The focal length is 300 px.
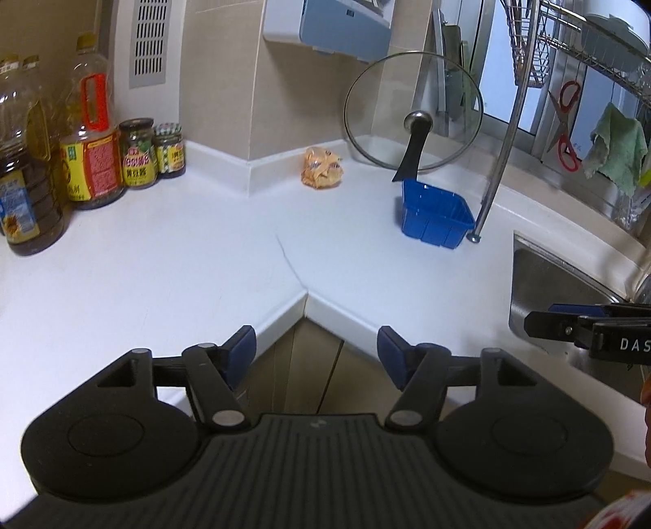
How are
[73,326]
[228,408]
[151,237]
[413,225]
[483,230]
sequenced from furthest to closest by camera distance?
1. [483,230]
2. [413,225]
3. [151,237]
4. [73,326]
5. [228,408]

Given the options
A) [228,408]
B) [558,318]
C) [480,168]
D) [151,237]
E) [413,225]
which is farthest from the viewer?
[480,168]

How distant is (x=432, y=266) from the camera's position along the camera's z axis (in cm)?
41.3

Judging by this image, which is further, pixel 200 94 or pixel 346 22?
pixel 200 94

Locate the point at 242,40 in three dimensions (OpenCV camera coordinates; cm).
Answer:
(-11.7, -34.0, 37.5)

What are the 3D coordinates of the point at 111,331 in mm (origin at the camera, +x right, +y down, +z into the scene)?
(-203, 72, 243)

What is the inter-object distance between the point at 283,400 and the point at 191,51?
0.694 m

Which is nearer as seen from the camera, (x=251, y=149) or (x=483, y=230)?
(x=251, y=149)

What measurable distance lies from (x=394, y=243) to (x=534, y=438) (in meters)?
0.414

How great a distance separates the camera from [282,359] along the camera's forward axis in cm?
43.1

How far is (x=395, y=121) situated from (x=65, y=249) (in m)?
0.811

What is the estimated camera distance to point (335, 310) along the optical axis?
0.319 m

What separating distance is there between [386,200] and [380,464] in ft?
1.848

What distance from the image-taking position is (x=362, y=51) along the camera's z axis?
45.8 cm

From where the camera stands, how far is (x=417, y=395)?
0.072 metres

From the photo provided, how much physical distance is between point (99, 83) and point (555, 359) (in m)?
0.754

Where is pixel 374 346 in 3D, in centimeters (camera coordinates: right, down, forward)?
(6.1, 9.3, 30.7)

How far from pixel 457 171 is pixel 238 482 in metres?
0.821

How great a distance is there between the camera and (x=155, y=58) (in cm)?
42.4

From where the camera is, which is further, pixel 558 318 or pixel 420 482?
pixel 558 318

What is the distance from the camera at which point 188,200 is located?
0.469 meters

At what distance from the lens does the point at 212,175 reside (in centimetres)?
52.7

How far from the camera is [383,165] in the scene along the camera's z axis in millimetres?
738
